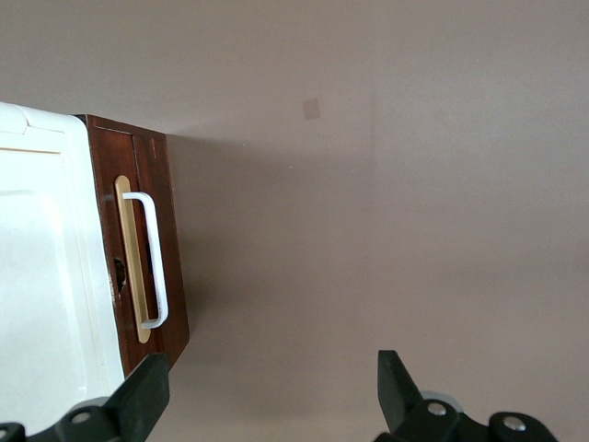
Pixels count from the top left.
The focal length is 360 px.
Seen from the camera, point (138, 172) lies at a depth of 462 millimeters.
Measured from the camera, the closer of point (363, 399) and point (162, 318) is point (162, 318).
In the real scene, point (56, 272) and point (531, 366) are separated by 711 millimeters, point to point.
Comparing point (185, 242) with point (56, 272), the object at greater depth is point (185, 242).
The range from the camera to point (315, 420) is 640 millimeters.
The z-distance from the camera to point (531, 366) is 609 millimeters.
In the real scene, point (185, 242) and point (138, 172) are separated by 157 millimeters, point to point.
